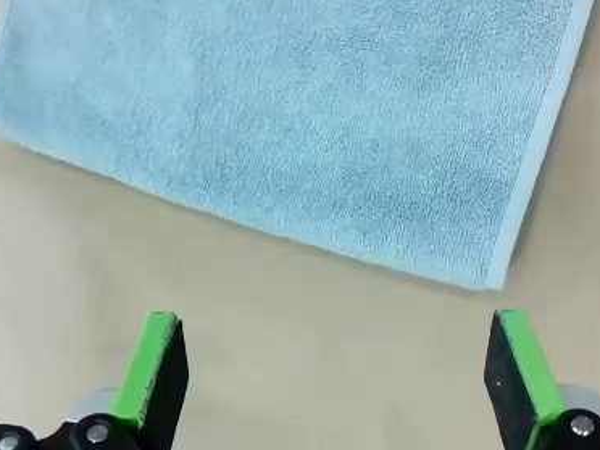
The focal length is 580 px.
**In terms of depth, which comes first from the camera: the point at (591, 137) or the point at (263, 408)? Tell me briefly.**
Closer: the point at (591, 137)

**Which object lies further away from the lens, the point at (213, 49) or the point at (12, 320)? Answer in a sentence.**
The point at (12, 320) sits farther back.

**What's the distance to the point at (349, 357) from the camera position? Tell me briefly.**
Somewhere near 0.302 meters.

